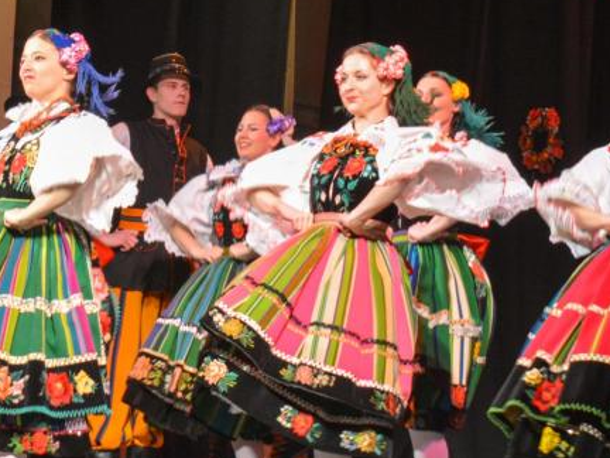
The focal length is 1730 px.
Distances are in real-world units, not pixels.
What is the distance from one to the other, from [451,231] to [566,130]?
231 centimetres

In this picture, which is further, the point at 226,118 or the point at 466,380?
the point at 226,118

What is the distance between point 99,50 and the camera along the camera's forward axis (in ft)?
24.3

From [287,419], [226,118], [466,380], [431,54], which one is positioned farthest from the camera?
[431,54]

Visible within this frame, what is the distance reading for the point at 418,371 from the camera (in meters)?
5.14

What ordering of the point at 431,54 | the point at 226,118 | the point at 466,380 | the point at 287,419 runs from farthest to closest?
1. the point at 431,54
2. the point at 226,118
3. the point at 466,380
4. the point at 287,419

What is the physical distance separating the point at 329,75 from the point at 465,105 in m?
2.43

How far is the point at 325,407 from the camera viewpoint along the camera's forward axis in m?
4.34

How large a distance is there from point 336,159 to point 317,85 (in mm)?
4080

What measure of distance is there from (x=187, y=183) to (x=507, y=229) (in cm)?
213

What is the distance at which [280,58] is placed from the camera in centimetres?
692

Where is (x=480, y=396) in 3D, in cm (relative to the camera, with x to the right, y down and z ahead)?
(78, 74, 782)

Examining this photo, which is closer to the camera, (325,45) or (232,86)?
(232,86)

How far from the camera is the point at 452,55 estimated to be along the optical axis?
8.10 m

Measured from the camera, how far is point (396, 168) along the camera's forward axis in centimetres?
455

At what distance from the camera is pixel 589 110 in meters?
7.96

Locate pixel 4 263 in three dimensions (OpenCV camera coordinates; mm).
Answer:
(-768, 90, 4396)

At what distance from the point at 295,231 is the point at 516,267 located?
302 cm

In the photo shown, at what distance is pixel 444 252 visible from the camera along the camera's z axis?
5.36m

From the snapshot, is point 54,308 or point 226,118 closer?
point 54,308

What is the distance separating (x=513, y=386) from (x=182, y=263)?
2245mm

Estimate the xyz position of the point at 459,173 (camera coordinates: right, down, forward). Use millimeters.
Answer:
(427, -155, 4841)

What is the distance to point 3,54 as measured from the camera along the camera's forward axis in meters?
6.57
